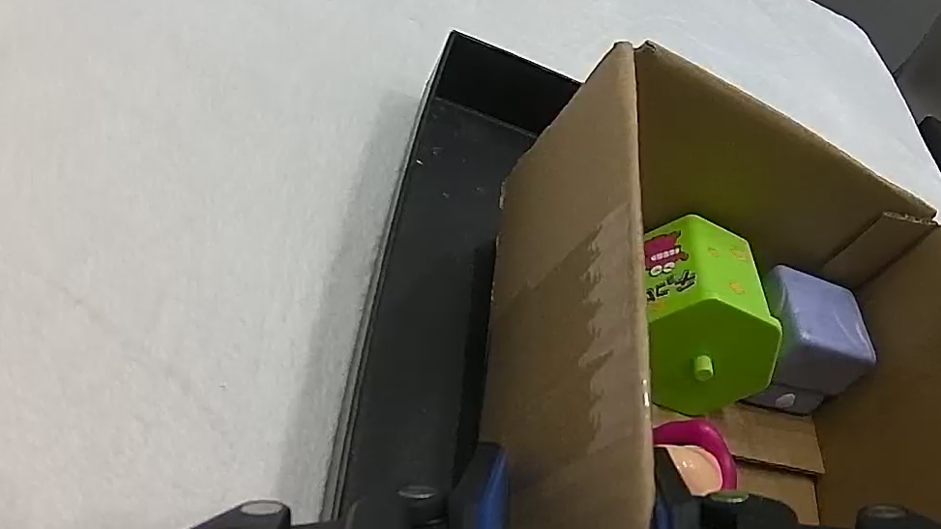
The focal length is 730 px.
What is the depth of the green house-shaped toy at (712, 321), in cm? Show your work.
True size ≈ 6.7 cm
Edges: (707, 220), (718, 407)
Apparent size = √((718 - 707)² + (407 - 220)²) = 187 px
Distance from the camera = focal length · true size / apparent size = 730 · 6.7 / 187 = 26.2 cm
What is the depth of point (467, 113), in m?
0.319
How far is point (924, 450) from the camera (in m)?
0.243
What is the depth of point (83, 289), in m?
0.186
